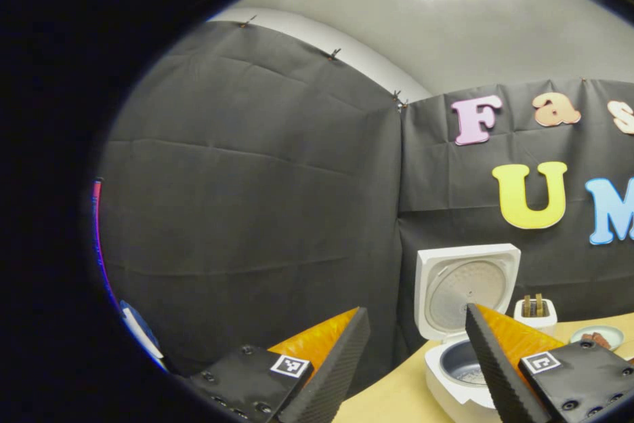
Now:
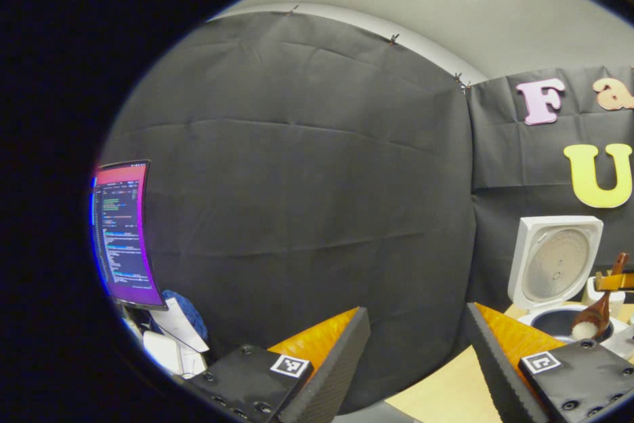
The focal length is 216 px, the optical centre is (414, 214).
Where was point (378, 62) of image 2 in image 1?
[310, 79]
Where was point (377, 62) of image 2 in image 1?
[309, 80]
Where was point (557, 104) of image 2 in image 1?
[490, 123]
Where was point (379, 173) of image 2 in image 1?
[294, 197]
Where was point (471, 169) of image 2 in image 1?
[398, 191]
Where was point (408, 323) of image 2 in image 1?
hidden
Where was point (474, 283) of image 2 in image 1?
[404, 307]
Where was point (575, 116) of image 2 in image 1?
[508, 134]
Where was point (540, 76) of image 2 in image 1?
[478, 94]
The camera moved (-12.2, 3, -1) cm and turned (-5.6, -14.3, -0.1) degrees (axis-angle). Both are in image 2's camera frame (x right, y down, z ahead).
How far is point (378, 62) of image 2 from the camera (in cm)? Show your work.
In image 1: (310, 79)
Lens distortion: too large to triangulate
Depth by eye: about 73.5 cm
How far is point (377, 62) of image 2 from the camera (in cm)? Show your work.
In image 1: (309, 80)
Lens distortion: too large to triangulate
Depth by eye: about 73.3 cm
